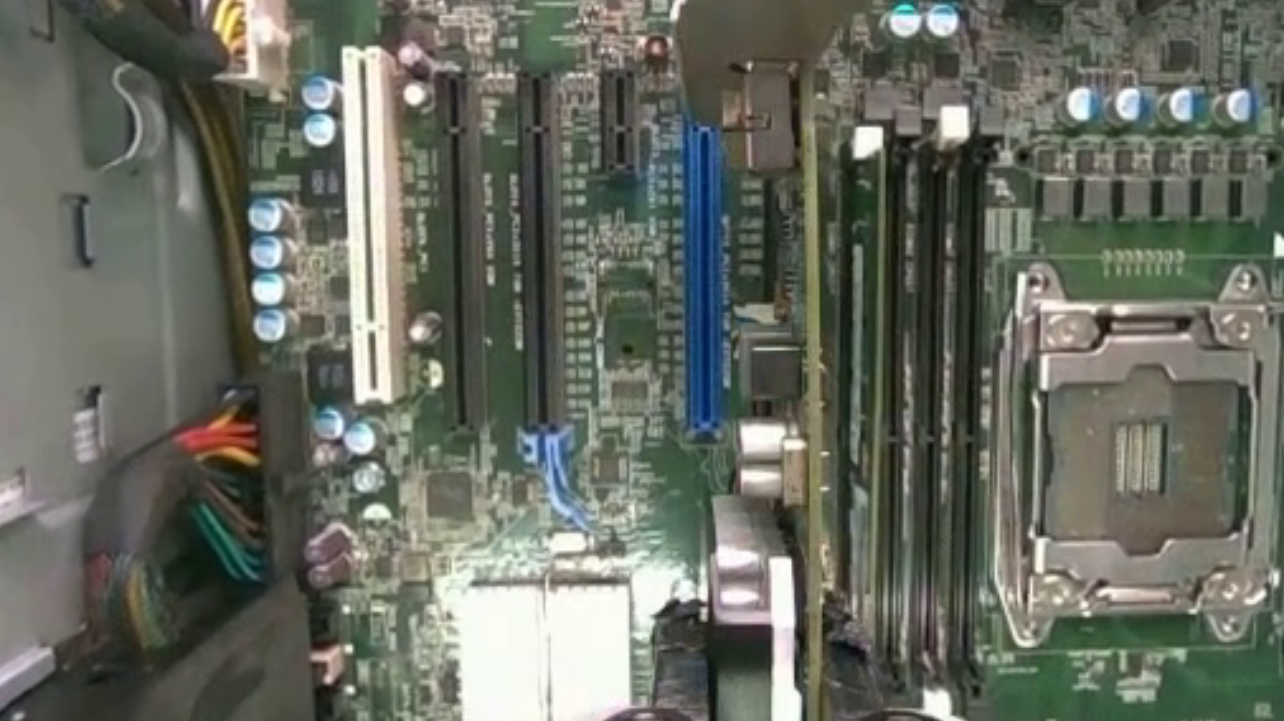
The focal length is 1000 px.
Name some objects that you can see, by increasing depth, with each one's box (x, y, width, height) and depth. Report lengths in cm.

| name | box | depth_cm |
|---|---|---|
| white expansion slot | [343, 46, 63, 358] | 23.9 |
| blue capacitor | [299, 74, 41, 38] | 24.3 |
| blue capacitor | [302, 112, 35, 35] | 24.3 |
| blue capacitor | [246, 195, 48, 39] | 24.4 |
| blue capacitor | [249, 234, 48, 38] | 24.5 |
| black expansion slot | [599, 71, 43, 104] | 24.5 |
| blue capacitor | [251, 272, 41, 35] | 24.5 |
| blue capacitor | [251, 307, 46, 38] | 24.6 |
| blue capacitor | [1106, 86, 44, 43] | 24.8 |
| black memory slot | [434, 71, 53, 358] | 24.9 |
| blue capacitor | [1213, 89, 43, 40] | 25.0 |
| blue expansion slot | [683, 124, 43, 310] | 25.1 |
| blue capacitor | [343, 419, 38, 38] | 25.1 |
| blue capacitor | [312, 406, 36, 36] | 25.1 |
| black memory slot | [906, 150, 43, 528] | 25.3 |
| black memory slot | [518, 74, 48, 355] | 25.3 |
| black memory slot | [947, 145, 40, 535] | 25.4 |
| silver CPU socket | [992, 264, 289, 383] | 26.3 |

